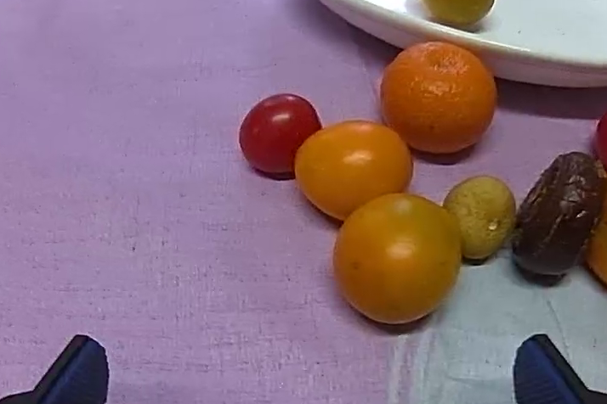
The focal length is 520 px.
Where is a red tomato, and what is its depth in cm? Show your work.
Pixel: (272, 133)
Edges: (254, 167), (299, 97)
Size in pixels = √((299 - 254)² + (167 - 97)²) = 83 px
Actual size ≈ 3.0 cm
Depth = focal length · actual size / size in pixels = 520 · 3.0 / 83 = 18.8 cm
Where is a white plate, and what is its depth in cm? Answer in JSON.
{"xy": [579, 14], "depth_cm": 28.1}
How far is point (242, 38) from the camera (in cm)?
25.9
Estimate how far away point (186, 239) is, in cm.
17.7
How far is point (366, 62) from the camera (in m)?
0.24
